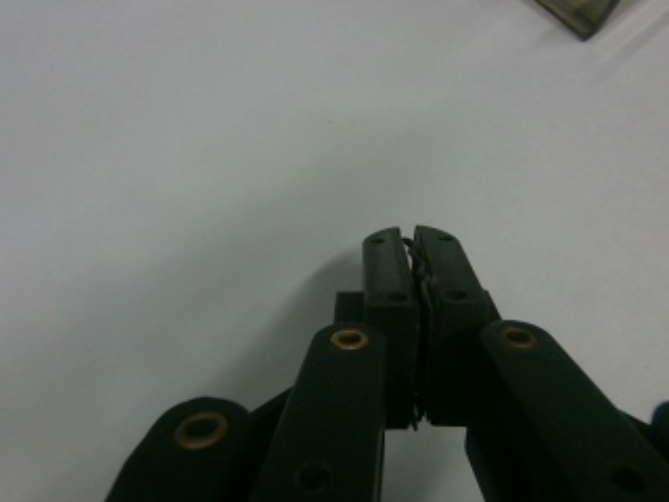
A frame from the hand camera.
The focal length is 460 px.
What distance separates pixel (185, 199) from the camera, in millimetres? Looks like 127 mm.
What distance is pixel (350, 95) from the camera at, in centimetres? 14.0 cm from the camera.
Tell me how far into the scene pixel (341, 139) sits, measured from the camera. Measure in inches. Roughly 5.3 in.
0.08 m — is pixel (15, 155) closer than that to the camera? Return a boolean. False
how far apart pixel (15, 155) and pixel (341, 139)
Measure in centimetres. Approximately 9.2 cm.
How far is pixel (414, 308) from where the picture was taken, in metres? I'd estimate 0.075 m.
